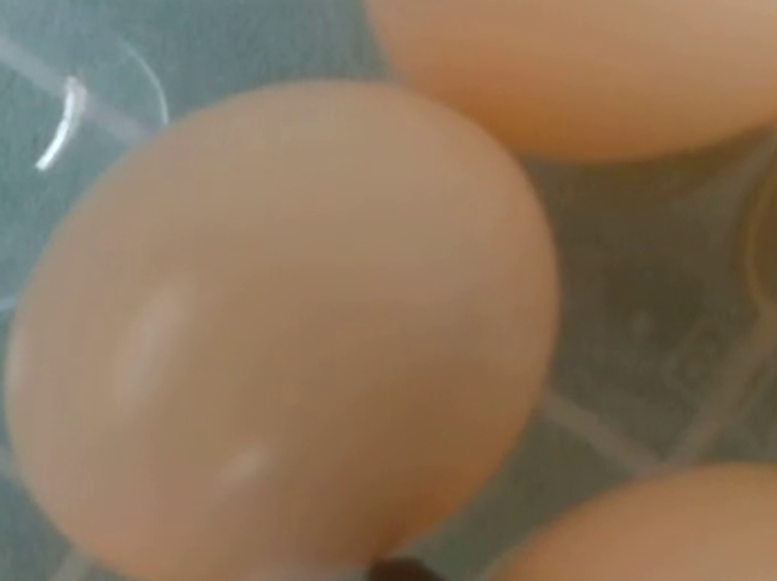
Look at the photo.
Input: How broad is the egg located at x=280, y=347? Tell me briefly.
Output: About 0.054 metres, judging by the image.
